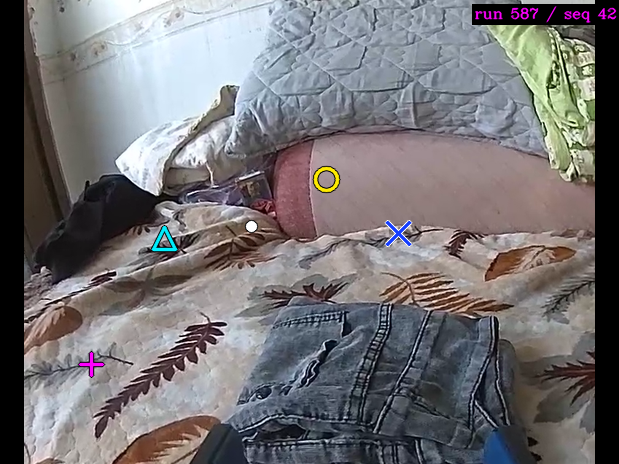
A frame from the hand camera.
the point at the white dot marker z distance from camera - 84 centimeters
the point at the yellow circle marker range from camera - 82 centimeters
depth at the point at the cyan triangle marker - 87 centimeters
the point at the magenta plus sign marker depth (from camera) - 50 centimeters
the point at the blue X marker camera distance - 75 centimeters
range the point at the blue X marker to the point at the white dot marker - 28 centimeters
